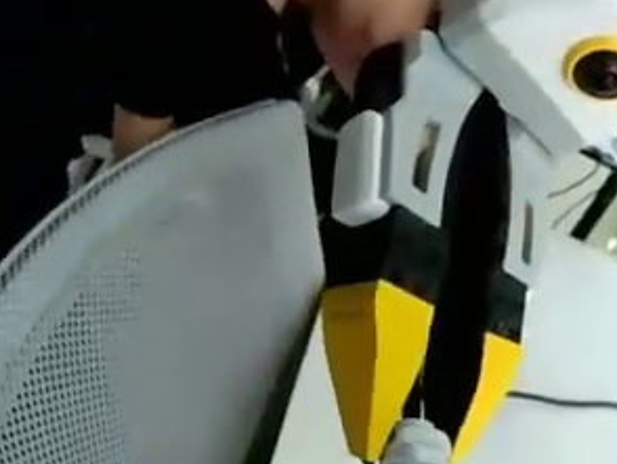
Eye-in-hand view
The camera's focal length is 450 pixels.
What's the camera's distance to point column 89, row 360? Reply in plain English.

Somewhere near 0.191 metres.

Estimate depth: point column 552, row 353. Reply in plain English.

0.391 metres.

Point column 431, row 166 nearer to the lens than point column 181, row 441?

Yes.

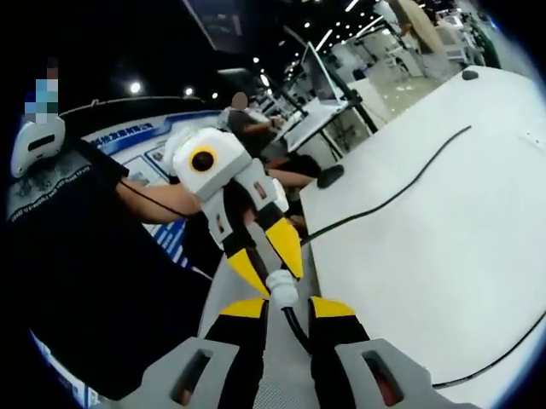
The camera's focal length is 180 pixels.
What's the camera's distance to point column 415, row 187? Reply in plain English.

Somewhere near 0.281 metres.

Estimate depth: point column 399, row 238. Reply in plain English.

0.250 metres.

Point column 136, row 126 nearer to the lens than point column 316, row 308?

No.

